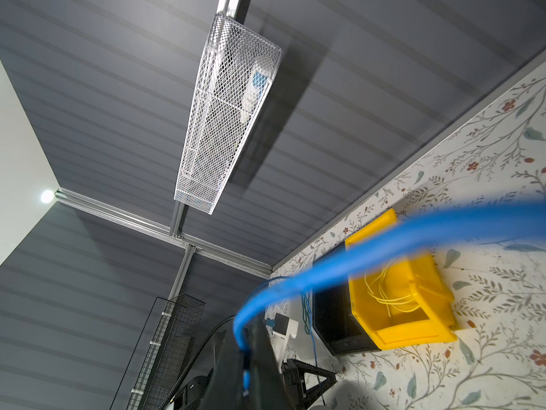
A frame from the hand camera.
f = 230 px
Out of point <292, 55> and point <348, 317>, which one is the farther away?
Seen from the camera, of point <292, 55> and point <348, 317> the further one is point <348, 317>.
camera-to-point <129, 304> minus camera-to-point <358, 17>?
Point <129, 304> is farther from the camera than point <358, 17> by 16.3 inches.
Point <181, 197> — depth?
The depth of point <181, 197> is 22.4 inches.
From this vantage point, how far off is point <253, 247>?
The camera depth at point <253, 247> is 38.8 inches.
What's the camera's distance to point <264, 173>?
The estimated depth of point <264, 173> from the camera is 25.6 inches.
